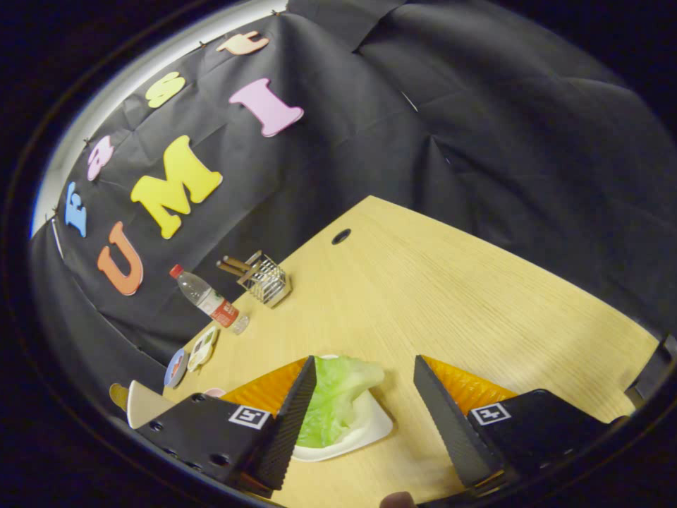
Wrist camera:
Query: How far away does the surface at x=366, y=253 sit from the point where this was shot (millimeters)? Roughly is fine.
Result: 423 millimeters or so.
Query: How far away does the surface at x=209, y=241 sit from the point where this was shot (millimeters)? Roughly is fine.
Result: 769 millimeters or so.
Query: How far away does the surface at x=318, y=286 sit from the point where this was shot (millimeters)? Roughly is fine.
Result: 434 millimeters or so.
